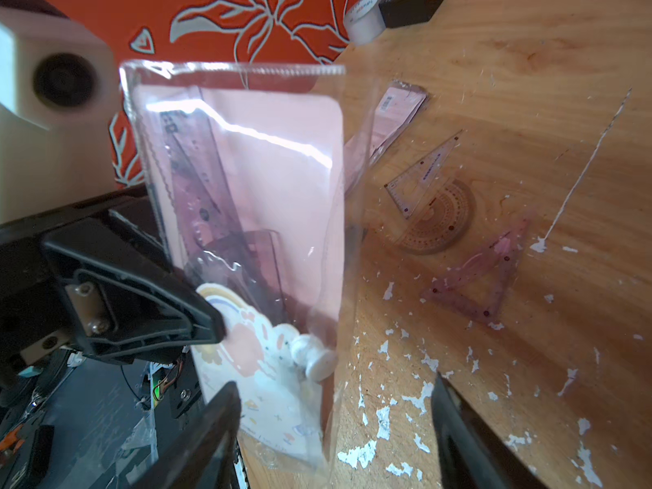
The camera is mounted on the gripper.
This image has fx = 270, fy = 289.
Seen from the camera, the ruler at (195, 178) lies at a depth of 3.8 inches.
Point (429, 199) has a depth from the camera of 12.5 inches.
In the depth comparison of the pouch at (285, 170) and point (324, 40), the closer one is the pouch at (285, 170).
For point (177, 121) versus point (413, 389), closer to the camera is point (177, 121).
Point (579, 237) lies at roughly 8.6 inches from the camera.
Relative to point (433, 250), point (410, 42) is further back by 8.1 inches.
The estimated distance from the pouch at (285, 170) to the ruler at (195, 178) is 1.4 inches.
